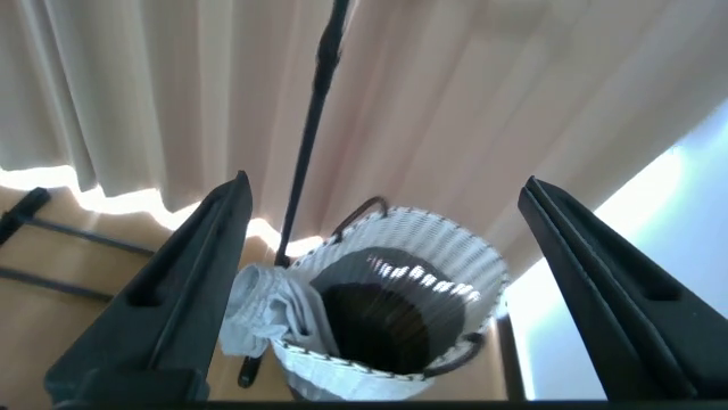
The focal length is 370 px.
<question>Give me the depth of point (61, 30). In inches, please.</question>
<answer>30 inches</answer>
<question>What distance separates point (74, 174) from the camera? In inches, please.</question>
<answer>41 inches</answer>
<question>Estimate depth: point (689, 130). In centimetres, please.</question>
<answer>75 centimetres</answer>
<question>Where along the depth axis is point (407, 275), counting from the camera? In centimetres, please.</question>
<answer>95 centimetres</answer>
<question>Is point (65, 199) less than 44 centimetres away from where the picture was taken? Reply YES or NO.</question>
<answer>NO</answer>
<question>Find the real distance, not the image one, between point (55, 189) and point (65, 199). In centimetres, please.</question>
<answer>4 centimetres</answer>
